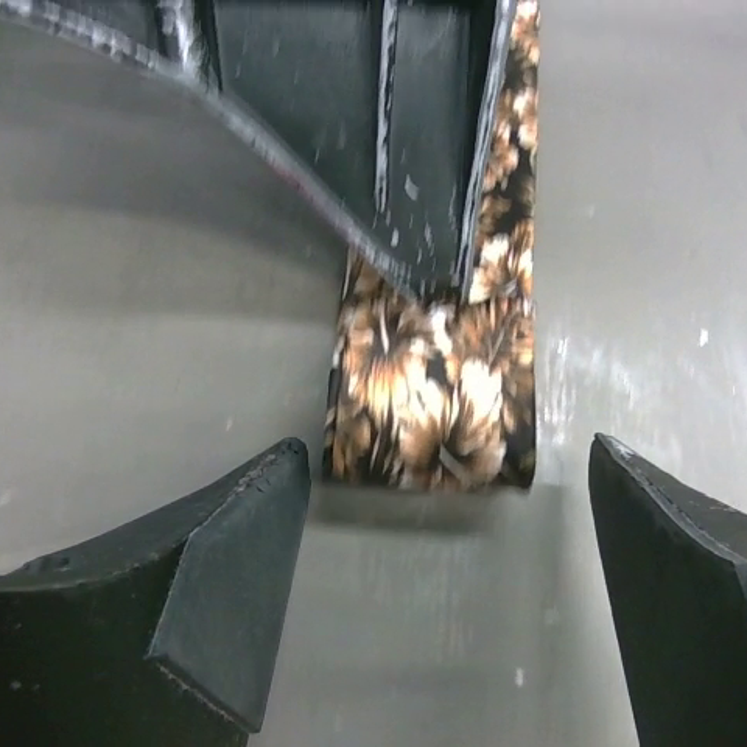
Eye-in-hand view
### Is the gripper lined up with the fabric @ (x=431, y=377) to within 1.1 inches?
[A] Yes
[B] No
[A] Yes

